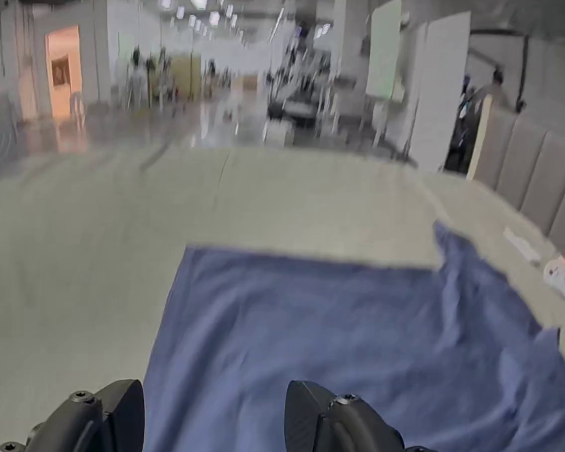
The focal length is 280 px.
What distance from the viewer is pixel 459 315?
394 millimetres

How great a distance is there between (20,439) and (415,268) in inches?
24.35

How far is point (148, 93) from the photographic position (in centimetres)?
521.2

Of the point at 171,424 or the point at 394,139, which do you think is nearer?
the point at 171,424

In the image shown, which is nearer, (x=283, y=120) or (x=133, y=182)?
(x=133, y=182)

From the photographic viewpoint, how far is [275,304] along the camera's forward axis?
365 millimetres

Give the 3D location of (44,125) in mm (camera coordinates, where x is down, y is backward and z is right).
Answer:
(-2396, -4324, -4862)

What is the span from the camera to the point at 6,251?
0.348 metres

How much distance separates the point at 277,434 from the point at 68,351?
24.5 cm

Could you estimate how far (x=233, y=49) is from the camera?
19.400ft

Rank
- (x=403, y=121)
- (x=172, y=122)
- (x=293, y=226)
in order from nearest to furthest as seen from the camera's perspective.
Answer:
(x=293, y=226), (x=403, y=121), (x=172, y=122)

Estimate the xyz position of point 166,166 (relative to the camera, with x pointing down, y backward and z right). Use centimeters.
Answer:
(-18.2, -77.5, -33.3)

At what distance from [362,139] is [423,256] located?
4.015 meters

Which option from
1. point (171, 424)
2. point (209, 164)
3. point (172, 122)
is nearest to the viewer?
point (171, 424)

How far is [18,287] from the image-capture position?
28.8cm

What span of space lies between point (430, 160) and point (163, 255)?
124.09 inches

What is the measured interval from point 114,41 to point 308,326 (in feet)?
24.576

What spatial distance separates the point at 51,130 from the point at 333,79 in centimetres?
504.1

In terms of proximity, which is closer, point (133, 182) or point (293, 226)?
point (293, 226)

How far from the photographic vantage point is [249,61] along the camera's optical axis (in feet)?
19.900

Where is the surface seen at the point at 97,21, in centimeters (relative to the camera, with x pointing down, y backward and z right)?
(-498.2, -451.2, -381.6)

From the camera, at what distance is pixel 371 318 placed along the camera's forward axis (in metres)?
0.371

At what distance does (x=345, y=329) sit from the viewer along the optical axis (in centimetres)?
34.6
